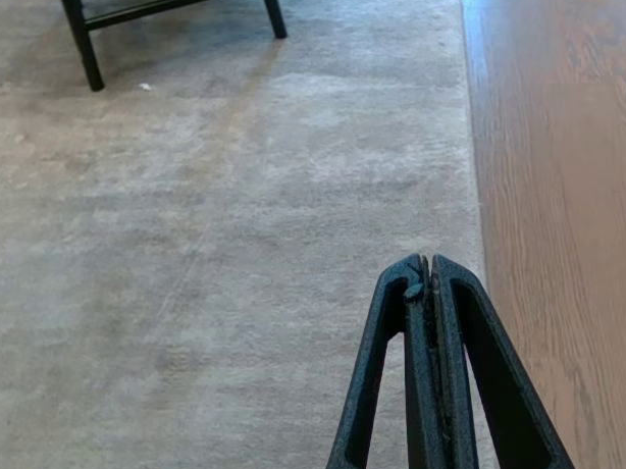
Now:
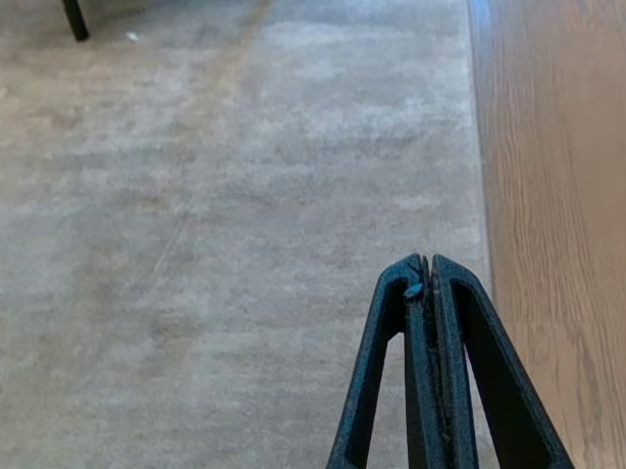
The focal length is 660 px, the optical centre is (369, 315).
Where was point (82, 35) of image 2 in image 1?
[97, 85]
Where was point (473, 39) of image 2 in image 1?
[471, 89]
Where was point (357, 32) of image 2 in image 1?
[360, 83]
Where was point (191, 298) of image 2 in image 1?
[197, 333]
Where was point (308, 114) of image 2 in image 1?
[313, 159]
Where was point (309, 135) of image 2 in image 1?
[313, 179]
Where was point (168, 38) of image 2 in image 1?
[180, 88]
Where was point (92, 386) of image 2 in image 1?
[98, 419]
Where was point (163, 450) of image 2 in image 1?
out of view
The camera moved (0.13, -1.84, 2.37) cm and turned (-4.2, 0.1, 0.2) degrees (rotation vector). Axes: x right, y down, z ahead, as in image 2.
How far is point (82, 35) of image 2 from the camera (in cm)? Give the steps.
Same point in image 1: (97, 85)
Lens distortion: small
Corrected for the turn = (97, 85) rotated by (4.2, -0.1, -0.2) degrees = (87, 30)
Disparity in x = 87 - 82 = 5 px, too small to triangulate
Depth: about 126.6 cm
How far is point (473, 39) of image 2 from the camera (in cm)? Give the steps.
Same point in image 1: (471, 89)
Lens distortion: small
Corrected for the turn = (471, 89) rotated by (4.2, -0.1, -0.2) degrees = (472, 33)
Disparity in y = 33 - 39 = -6 px, too small to triangulate
Depth: about 119.4 cm
